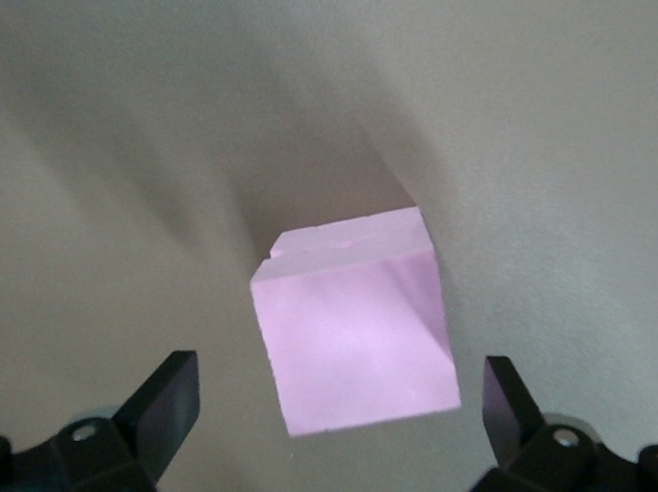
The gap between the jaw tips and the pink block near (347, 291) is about 32 millimetres.
